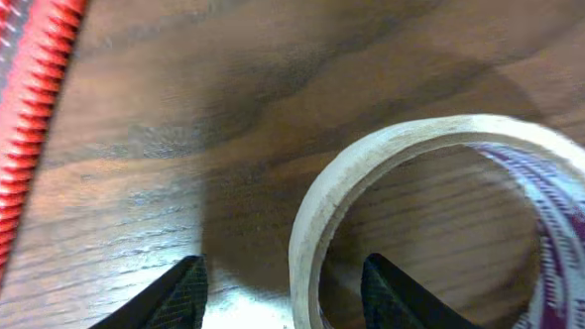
Prompt: Point to the red ridged utility knife, then give the depth in centimeters.
Response: (x=10, y=133), 8.9 cm

Prompt: At what distance from the camera does the spot at pixel (x=132, y=286) appear, in centimeters? Number only.
Response: 10.1

Prompt: how far is the spot at pixel (x=578, y=228) from the spot at pixel (x=446, y=254) in real life
Use centimeters. Number only.
Response: 3.5

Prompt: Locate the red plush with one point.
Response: not in frame

